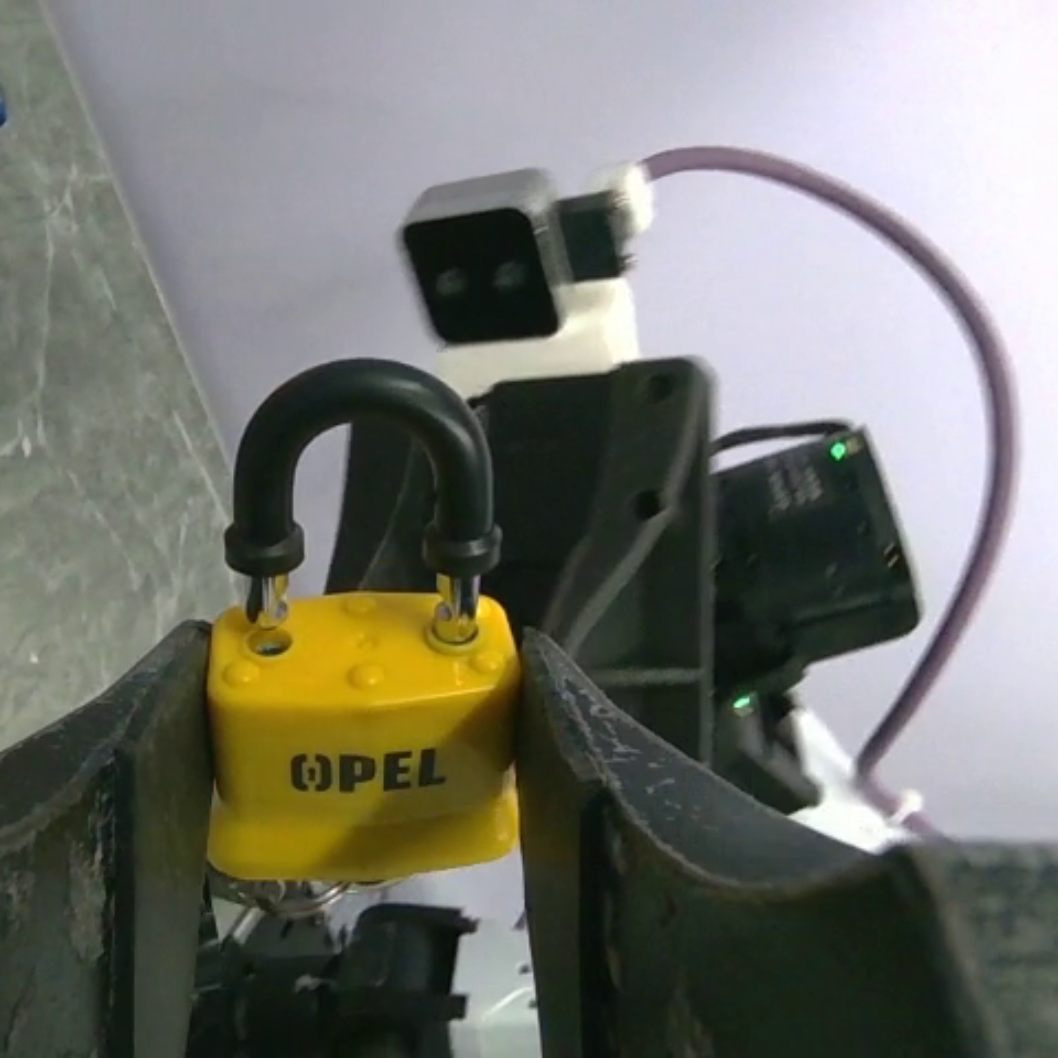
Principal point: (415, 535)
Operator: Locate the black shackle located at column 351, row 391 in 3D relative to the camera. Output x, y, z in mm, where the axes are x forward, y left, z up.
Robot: (115, 8, 17)
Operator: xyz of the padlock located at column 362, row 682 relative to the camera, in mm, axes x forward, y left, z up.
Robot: (126, 7, -19)
